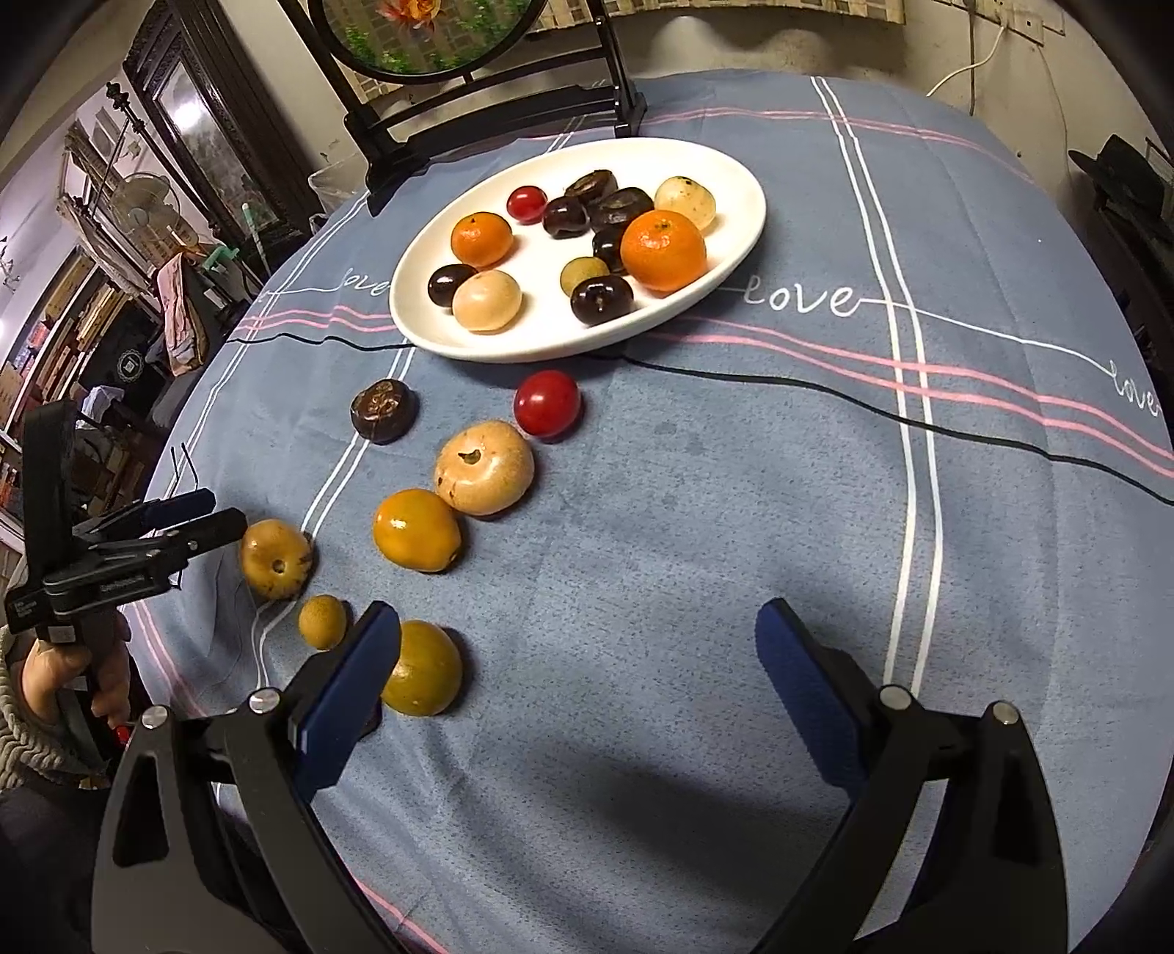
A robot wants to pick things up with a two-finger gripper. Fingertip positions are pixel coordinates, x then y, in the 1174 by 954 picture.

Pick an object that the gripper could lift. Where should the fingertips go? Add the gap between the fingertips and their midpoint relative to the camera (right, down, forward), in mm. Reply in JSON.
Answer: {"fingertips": [[371, 473], [395, 370]], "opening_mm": 83, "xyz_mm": [-124, -39, 260]}

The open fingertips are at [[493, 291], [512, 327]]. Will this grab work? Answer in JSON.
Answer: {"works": true}

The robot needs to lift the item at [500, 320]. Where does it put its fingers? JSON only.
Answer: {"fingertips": [[455, 333], [526, 285]]}

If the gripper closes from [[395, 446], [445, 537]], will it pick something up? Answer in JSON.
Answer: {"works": false, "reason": "finger_hits_object"}

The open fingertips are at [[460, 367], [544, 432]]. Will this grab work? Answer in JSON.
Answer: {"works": false, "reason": "slips"}

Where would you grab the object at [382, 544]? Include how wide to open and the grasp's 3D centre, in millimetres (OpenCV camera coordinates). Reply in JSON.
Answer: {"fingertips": [[408, 486], [478, 578]], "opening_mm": 71, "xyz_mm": [-67, 22, 204]}

